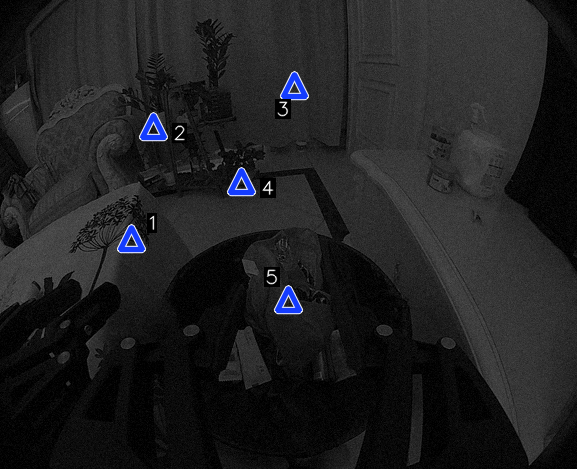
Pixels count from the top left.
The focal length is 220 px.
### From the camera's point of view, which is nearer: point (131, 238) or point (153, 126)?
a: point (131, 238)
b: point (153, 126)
a: point (131, 238)

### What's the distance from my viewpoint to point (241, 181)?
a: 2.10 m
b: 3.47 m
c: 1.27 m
c: 1.27 m

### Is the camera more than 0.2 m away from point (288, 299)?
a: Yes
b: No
b: No

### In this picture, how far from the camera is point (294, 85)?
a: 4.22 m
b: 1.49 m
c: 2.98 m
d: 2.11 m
b: 1.49 m

